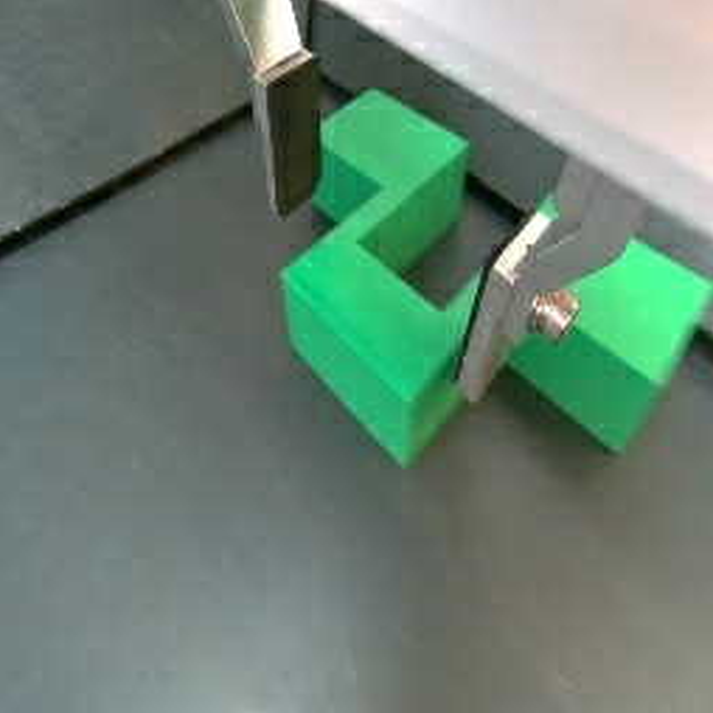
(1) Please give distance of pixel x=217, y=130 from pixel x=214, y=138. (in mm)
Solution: ~7 mm
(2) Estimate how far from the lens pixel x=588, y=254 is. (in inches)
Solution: ~3.7 in
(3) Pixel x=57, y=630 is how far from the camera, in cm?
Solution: ~12.8 cm
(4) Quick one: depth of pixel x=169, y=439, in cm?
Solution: ~16.0 cm
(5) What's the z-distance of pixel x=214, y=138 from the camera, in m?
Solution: ~0.261 m
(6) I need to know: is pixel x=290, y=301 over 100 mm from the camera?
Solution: yes
